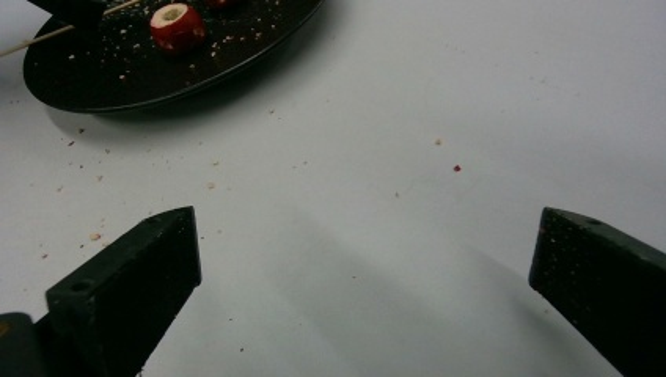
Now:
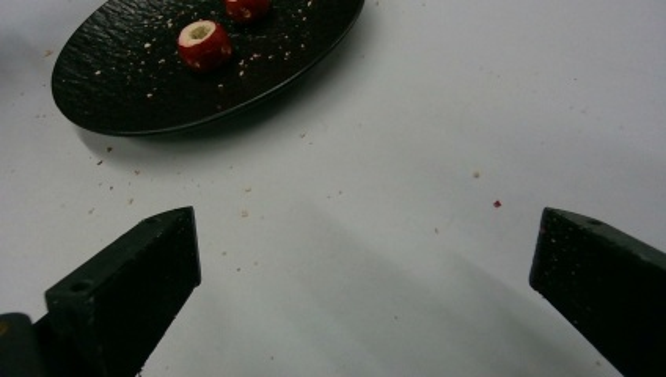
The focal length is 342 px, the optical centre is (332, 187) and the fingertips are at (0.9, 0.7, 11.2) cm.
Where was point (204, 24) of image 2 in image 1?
[177, 7]
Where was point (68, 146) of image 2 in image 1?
[39, 129]
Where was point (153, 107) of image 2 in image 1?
[124, 87]
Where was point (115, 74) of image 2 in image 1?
[89, 58]
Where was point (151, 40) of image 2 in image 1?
[127, 26]
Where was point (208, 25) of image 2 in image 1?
[180, 8]
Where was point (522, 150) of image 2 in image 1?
[483, 117]
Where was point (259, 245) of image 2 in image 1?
[225, 215]
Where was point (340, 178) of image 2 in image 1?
[307, 150]
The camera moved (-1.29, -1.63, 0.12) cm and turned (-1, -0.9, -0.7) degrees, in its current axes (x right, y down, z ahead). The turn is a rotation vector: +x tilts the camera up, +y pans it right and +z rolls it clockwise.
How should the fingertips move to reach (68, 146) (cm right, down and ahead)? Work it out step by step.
Match in image 1: (39, 129)
Lens distortion: small
Without the rotation = (39, 129) rotated by (1, 0.9, 0.7) degrees = (48, 120)
Parallax in y = 120 - 146 = -26 px
Pixels from centre = 120 - 187 = -67 px
Depth = (focal length * move down - pixels from centre * move ahead) / parallax = (342 * (-1.63) - (-67) * 0.12) / (-26) = (-557.46 - (-8.04)) / (-26) = -549.42 / (-26) = 21.1 cm
Right of the camera = (x - centre x) * depth / focal length = (68 - 332) * 21.1 / 342 = -16.3 cm
Down from the camera = (y - centre y) * depth / focal length = (146 - 187) * 21.1 / 342 = -2.5 cm
Offset = (right, down, depth) - fingertips = (-16.3, -2.5, 21.1) - (0.9, 0.7, 11.2) = (-17.2, -3.2, 9.9) cm
Is that point where the fingertips would close? no
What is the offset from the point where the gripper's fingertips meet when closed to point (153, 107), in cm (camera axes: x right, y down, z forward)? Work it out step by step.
Match in image 1: (124, 87)
Lens distortion: small
Without the rotation = (124, 87) rotated by (1, 0.9, 0.7) degrees = (131, 79)
Parallax in y = 79 - 107 = -28 px
Pixels from centre = 79 - 187 = -108 px
Depth = (focal length * move down - pixels from centre * move ahead) / parallax = (342 * (-1.63) - (-108) * 0.12) / (-28) = (-557.46 - (-12.96)) / (-28) = -544.5 / (-28) = 19.4 cm
Right of the camera = (x - centre x) * depth / focal length = (153 - 332) * 19.4 / 342 = -10.2 cm
Down from the camera = (y - centre y) * depth / focal length = (107 - 187) * 19.4 / 342 = -4.5 cm
Offset = (right, down, depth) - fingertips = (-10.2, -4.5, 19.4) - (0.9, 0.7, 11.2) = (-11.1, -5.2, 8.2) cm
Is that point where the fingertips would close? no
